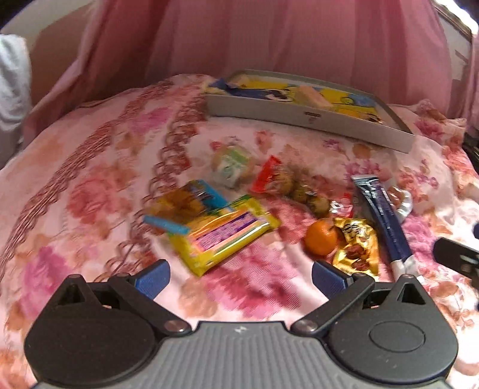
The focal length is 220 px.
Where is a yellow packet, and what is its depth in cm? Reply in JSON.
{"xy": [218, 234], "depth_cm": 21.6}
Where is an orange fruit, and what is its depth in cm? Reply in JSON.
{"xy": [321, 238], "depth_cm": 21.7}
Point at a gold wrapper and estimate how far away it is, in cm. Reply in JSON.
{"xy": [359, 254], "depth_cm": 22.2}
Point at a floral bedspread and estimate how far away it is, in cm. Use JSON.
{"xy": [75, 195], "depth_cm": 23.2}
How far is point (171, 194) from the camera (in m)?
0.242
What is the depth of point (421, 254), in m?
0.228
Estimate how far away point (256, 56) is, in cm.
54.2
